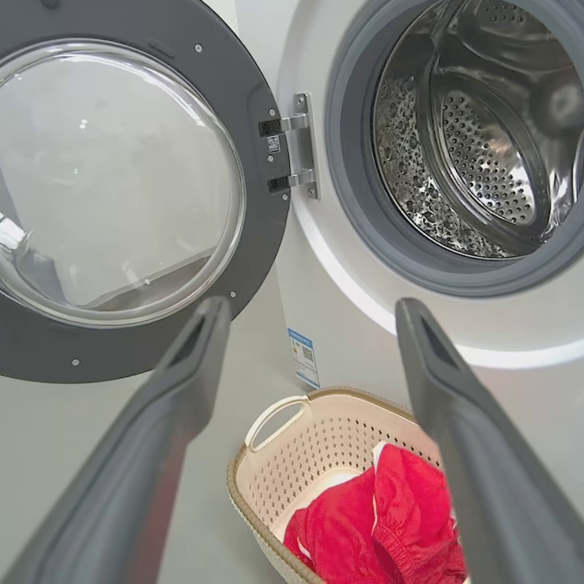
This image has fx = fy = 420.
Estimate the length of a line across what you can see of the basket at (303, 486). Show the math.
Actual size ~ 21.7 cm
Edges: (254, 535), (389, 403)
Size in pixels = sqrt((389 - 254)**2 + (535 - 403)**2) = 189 px
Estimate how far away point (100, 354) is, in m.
0.446
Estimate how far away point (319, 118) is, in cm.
48.4
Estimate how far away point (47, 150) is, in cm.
36.0
